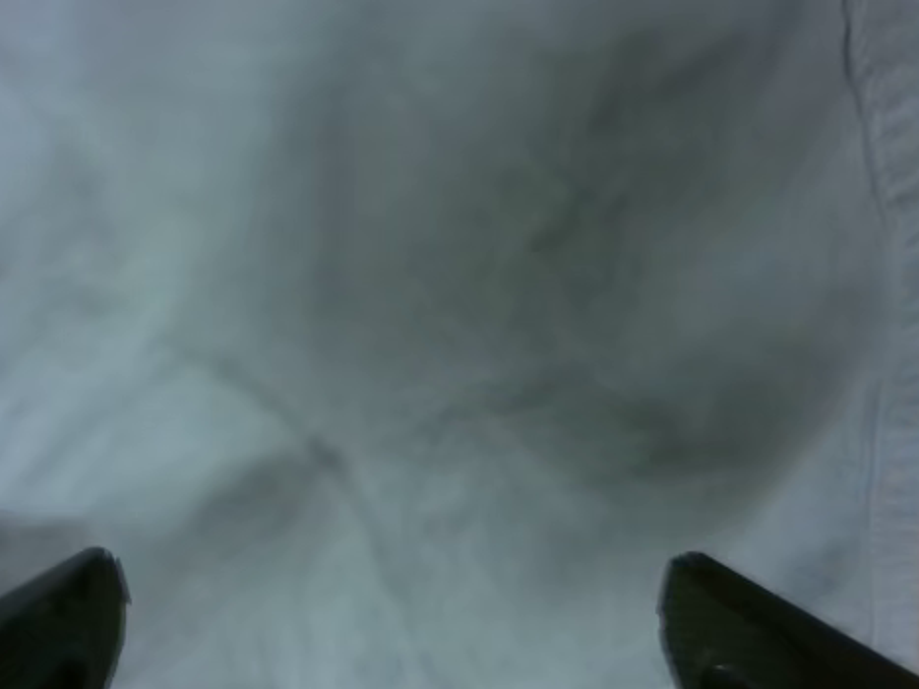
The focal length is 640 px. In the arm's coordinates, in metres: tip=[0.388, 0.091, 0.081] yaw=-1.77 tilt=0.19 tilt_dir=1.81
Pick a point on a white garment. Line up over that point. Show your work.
White garment: pixel (394, 308)
Going straight down, the gripper lands at: (448, 325)
Offset right in the picture ≈ -0.015 m
Offset up in the picture ≈ 0.004 m
Picture right, in the arm's axes = (cos(yaw), sin(yaw)) = (cos(-1.77), sin(-1.77)) = (-0.198, -0.980)
Picture up, in the arm's axes = (-sin(yaw), cos(yaw)) = (0.980, -0.198)
Move = offset right × picture right + offset up × picture up = -0.015 × (-0.198, -0.980) + 0.004 × (0.980, -0.198) = (0.007, 0.014) m
Target = tip + move = (0.388, 0.091) + (0.007, 0.014) = (0.395, 0.105) m
Length of the move = √(0.007² + 0.014²) = 0.016 m
Lined up before the move (within 0.02 m)? 0.016 < 0.02, so yes
